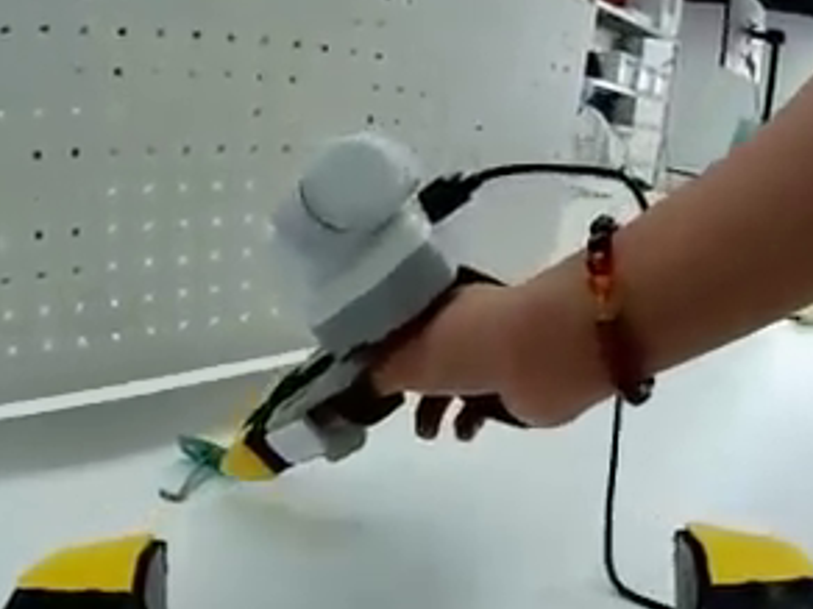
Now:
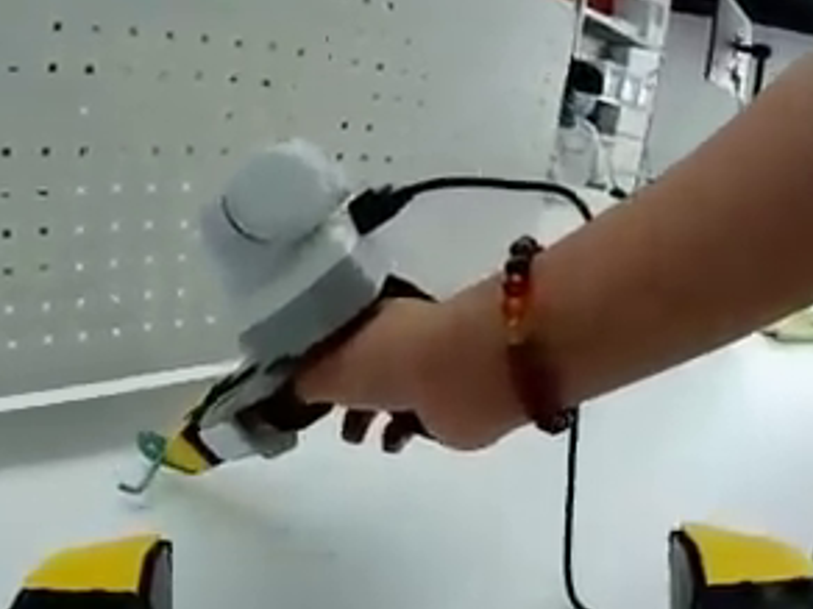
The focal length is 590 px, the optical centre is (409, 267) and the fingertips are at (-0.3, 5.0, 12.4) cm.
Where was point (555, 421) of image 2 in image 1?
[639, 391]
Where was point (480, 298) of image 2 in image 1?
[559, 279]
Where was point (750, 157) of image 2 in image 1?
[800, 138]
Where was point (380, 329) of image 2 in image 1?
[455, 315]
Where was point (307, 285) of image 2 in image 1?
[385, 273]
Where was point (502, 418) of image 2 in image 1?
[587, 393]
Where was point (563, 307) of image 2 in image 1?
[640, 284]
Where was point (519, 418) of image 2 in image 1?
[605, 391]
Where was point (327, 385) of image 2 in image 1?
[404, 372]
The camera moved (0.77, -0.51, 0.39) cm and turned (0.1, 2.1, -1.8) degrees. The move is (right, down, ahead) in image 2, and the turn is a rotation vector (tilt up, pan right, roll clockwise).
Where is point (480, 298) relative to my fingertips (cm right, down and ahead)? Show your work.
In image 1: (559, 279)
Lens distortion: too large to triangulate
Depth ≈ 20.9 cm
Right of the camera = (x - centre x) × depth / focal length = (480 - 409) × 20.9 / 590 = 2.5 cm
Down from the camera = (y - centre y) × depth / focal length = (298 - 267) × 20.9 / 590 = 1.1 cm
From the fingertips = (right, down, depth) - fingertips = (2.5, 1.1, 20.9) - (-0.3, 5.0, 12.4) = (2.8, -3.9, 8.5) cm
Between the fingers? no
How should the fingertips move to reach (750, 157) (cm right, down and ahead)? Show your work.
In image 1: (800, 138)
Lens distortion: too large to triangulate
Depth ≈ 15.7 cm
Right of the camera ≈ 10.5 cm
Down from the camera ≈ -3.4 cm
From the fingertips = (right, down, depth) - fingertips = (10.5, -3.4, 15.7) - (-0.3, 5.0, 12.4) = (10.8, -8.4, 3.3) cm
Between the fingers? no
